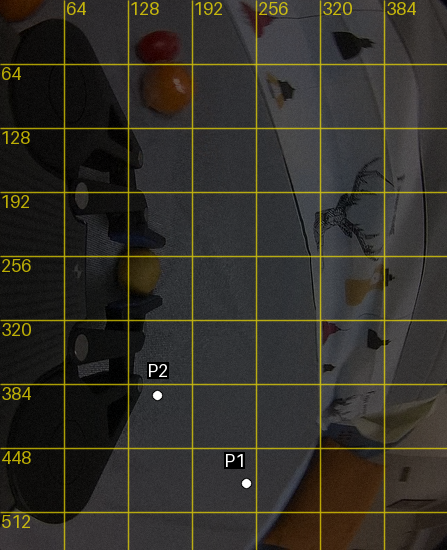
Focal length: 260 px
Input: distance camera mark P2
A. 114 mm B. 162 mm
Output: B
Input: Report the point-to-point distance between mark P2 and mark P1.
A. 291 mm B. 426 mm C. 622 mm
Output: A
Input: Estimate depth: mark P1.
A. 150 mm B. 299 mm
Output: B
